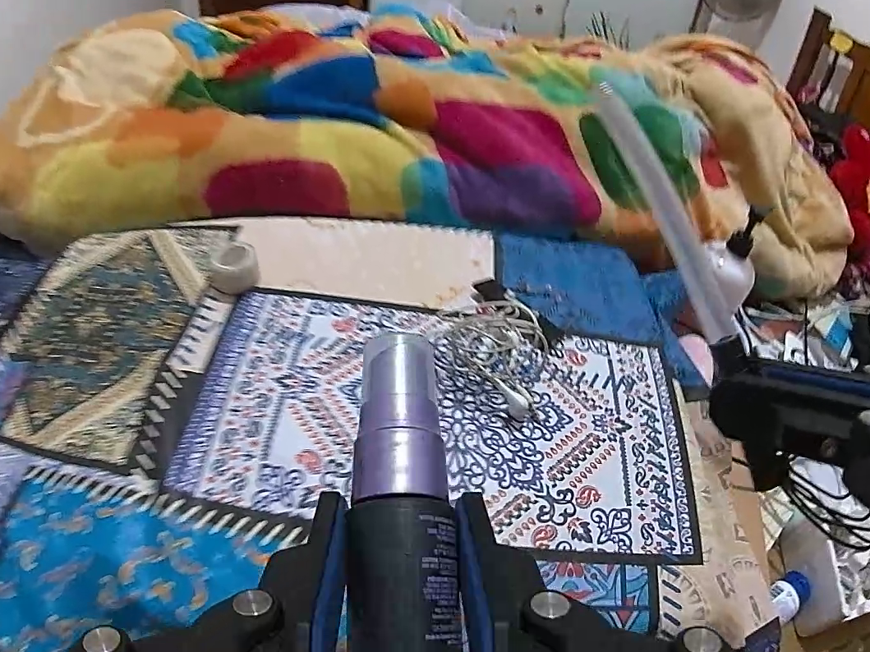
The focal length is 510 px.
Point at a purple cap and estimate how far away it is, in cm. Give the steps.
Location: (400, 443)
Opposite edges: (360, 417), (439, 416)
Size in the image = √((439 − 360)² + (417 − 416)²) = 79 px
Real size ≈ 1.9 cm
Distance = focal length × real size / size in the image = 510 × 1.9 / 79 = 12.3 cm
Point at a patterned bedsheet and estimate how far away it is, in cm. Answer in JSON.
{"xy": [39, 451], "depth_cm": 27.2}
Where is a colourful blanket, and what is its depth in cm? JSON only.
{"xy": [163, 117], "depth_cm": 45.8}
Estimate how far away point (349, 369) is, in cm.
32.6
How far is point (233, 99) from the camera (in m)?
0.529
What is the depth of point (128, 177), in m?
0.422
